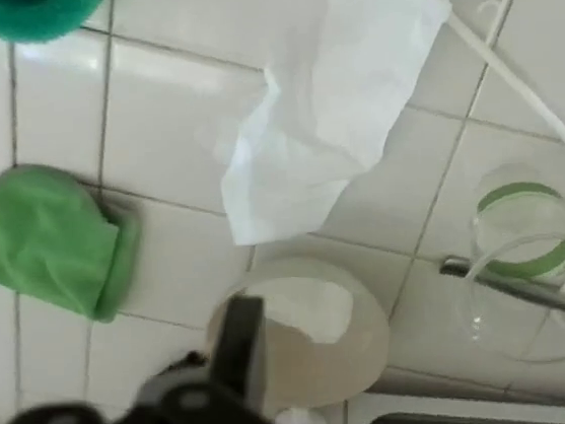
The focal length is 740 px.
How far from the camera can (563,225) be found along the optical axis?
466 millimetres

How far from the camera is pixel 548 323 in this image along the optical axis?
54.7 cm

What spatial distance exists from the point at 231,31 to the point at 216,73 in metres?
0.028

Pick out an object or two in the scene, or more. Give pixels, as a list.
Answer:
- white knob (300, 420)

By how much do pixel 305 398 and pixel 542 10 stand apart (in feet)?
0.997

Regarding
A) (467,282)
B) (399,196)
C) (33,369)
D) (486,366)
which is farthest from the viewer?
(33,369)

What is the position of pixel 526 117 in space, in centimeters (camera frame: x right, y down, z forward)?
(15.2, -5.9, 45.7)

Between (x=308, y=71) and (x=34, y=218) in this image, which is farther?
(x=34, y=218)

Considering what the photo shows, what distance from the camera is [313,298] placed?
1.747ft

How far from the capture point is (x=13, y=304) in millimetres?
584

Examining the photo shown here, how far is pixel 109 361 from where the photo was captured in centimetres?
60.8

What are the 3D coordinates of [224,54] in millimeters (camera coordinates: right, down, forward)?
(-34, -95, 454)

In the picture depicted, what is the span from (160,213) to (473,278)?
222mm

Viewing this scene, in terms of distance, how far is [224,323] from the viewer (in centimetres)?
14.4

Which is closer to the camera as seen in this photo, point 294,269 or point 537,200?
point 537,200

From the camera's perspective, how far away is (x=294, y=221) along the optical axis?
1.603 feet

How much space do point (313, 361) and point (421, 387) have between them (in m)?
0.107

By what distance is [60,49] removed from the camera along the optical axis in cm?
46.5
